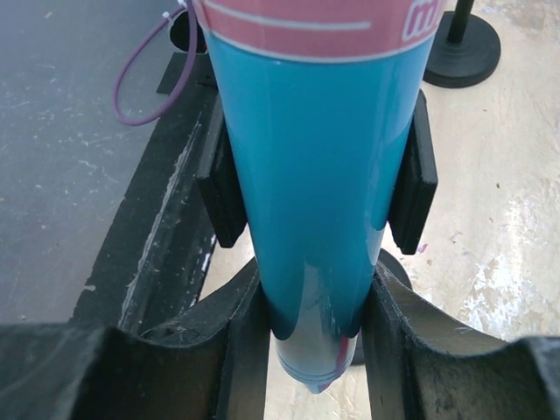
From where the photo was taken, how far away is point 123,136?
45.1 centimetres

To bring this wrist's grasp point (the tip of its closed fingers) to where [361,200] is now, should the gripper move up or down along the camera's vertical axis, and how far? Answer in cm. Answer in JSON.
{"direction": "up", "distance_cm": 3.0}

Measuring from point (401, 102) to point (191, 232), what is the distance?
34.6 cm

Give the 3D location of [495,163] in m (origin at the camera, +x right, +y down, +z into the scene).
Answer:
(0.220, -0.048, 0.366)

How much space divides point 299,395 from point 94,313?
0.20m

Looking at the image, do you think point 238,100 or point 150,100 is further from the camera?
point 150,100

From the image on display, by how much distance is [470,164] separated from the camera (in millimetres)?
371

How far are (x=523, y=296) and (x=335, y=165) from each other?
32.7 cm

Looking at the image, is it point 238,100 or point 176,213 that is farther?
point 176,213

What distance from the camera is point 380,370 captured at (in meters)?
0.09

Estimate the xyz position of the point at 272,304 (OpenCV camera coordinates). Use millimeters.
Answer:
(-2, 28, 112)

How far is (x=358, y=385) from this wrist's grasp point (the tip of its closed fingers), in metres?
0.20

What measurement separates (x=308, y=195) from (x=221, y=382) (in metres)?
0.04

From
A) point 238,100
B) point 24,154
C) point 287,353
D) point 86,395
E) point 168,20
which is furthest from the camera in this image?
point 168,20

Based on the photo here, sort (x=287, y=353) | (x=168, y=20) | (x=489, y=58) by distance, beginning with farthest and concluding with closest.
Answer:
(x=168, y=20)
(x=489, y=58)
(x=287, y=353)

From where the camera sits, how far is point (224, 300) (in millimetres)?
96

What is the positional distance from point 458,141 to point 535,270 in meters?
0.15

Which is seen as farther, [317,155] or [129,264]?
[129,264]

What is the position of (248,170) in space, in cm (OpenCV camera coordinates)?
(-0.6, -0.8, 7.7)

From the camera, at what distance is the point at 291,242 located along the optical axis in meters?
0.09

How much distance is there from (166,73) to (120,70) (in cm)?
6.1

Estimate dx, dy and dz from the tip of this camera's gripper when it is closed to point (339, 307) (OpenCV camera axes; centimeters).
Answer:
(0.3, -0.1, -4.1)

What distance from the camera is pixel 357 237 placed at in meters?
0.09

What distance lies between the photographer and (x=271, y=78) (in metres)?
0.06

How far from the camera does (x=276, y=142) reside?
0.220ft

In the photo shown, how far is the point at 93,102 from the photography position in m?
0.48

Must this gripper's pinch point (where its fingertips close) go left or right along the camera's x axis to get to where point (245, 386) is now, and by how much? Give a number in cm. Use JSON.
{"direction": "left", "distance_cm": 2.2}
